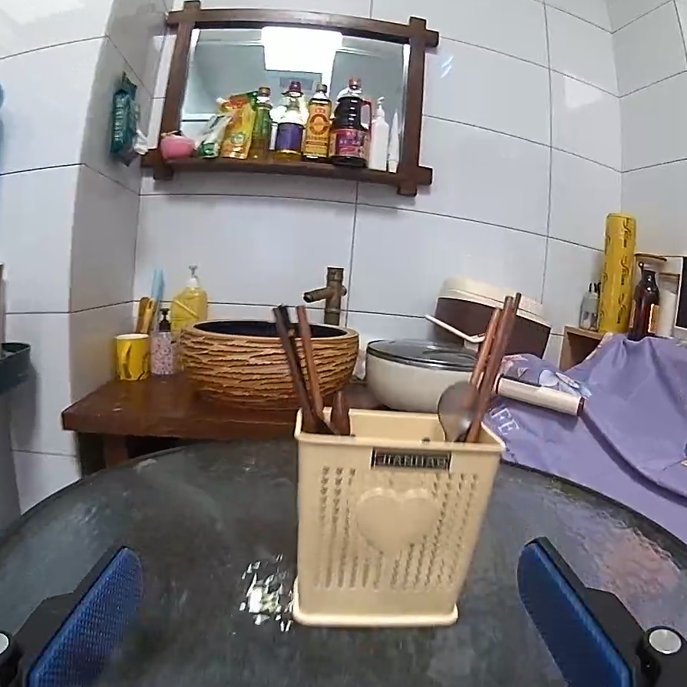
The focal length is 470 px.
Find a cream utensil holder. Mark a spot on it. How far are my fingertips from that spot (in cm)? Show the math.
Where the fingertips would meet: at (330, 532), depth ≈ 13.1 cm
Cream utensil holder: at (393, 501), depth ≈ 31.1 cm
Forward = object depth − fingertip depth = 31.1 − 13.1 = 18.0 cm
Right of the fingertips ≈ 4.2 cm
Down from the fingertips ≈ 2.7 cm
Straight-line distance = √(forward² + right² + down²) = √(18.0² + 4.2² + 2.7²) = 18.7 cm
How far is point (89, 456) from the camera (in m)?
0.922
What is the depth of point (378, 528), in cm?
31.8
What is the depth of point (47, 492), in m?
0.906
